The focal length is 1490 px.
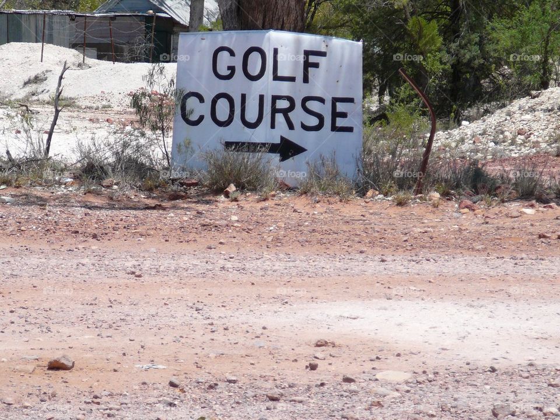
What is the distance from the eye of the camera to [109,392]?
22.7ft

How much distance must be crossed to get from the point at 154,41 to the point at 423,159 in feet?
168

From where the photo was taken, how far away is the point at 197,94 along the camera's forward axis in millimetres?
19453

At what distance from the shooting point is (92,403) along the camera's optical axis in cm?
671

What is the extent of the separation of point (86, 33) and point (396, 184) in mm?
51423

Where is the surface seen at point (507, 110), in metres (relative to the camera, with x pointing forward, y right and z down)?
(33.84, 5.17, -2.26)

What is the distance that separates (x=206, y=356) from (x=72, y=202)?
371 inches

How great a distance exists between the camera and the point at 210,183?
18641 millimetres

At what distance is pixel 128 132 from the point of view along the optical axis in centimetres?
2083

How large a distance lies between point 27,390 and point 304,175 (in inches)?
482

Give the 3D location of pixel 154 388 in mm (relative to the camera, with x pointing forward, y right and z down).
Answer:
(7016, -590, 843)

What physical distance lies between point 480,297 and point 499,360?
2346 mm

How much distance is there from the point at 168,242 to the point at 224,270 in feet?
6.86

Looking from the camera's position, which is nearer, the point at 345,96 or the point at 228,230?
the point at 228,230

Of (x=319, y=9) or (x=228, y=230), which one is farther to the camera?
(x=319, y=9)

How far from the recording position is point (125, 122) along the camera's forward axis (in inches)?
1356

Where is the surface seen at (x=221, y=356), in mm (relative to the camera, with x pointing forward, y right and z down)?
(7867, -307, 776)

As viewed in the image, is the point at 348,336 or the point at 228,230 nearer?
the point at 348,336

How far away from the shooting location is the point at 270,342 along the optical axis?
27.2 ft

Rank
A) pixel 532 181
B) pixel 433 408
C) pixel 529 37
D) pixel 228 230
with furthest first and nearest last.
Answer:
1. pixel 529 37
2. pixel 532 181
3. pixel 228 230
4. pixel 433 408

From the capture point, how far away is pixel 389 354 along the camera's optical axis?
7.94m

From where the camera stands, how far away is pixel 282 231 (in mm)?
14484

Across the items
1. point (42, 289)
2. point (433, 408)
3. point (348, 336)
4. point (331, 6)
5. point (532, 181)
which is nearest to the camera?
point (433, 408)
